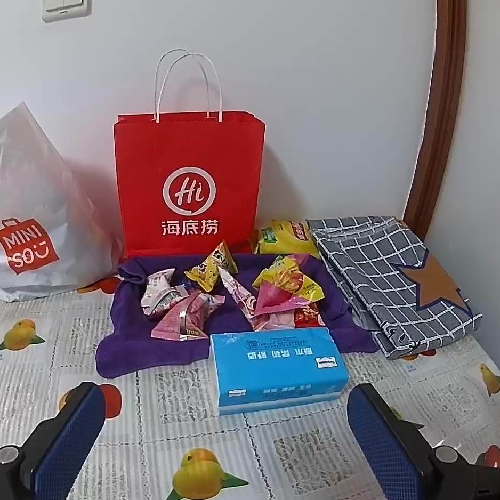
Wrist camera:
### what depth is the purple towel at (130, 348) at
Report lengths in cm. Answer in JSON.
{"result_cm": 40}

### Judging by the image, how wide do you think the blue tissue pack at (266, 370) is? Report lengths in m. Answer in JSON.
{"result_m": 0.09}

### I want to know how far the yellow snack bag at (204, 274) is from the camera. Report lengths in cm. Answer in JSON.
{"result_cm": 54}

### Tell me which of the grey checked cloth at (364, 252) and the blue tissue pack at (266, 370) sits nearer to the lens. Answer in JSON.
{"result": "blue tissue pack"}

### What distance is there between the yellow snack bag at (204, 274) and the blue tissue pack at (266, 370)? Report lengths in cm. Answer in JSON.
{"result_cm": 23}

